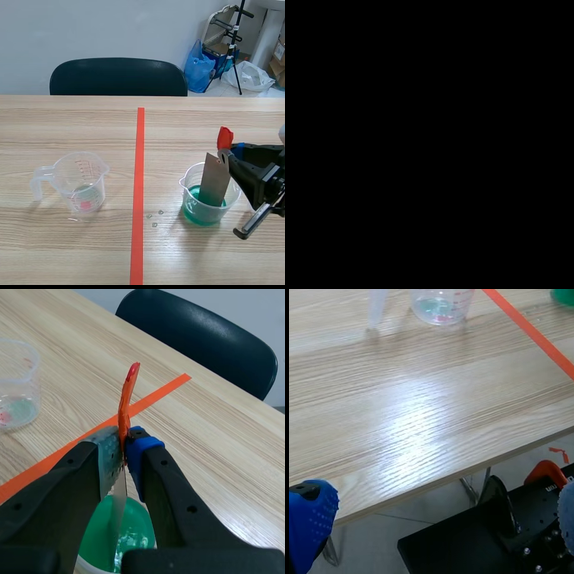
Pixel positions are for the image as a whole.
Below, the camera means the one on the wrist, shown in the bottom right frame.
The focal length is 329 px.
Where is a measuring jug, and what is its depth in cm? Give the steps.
Position in the image: (441, 295)
Endpoints: (411, 300), (470, 300)
Size in the image = 470 - 411 = 59 px
Real size: about 7.2 cm
Depth = focal length * real size / size in the image = 329 * 7.2 / 59 = 40.1 cm
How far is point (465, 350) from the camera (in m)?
0.39
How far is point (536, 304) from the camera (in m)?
0.46
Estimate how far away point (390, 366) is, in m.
0.36
